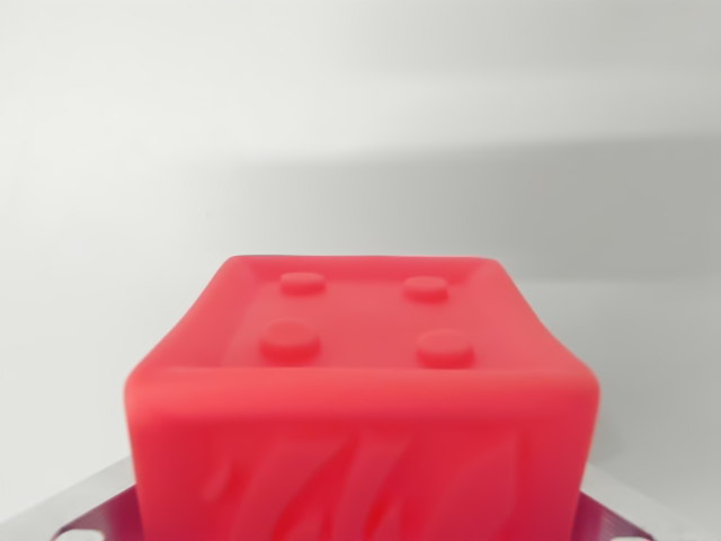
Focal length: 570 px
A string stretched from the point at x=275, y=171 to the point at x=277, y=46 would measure 4.8 cm.
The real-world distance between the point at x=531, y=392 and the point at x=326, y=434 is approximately 2.5 cm.
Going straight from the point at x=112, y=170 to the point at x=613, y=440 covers 25.6 cm.
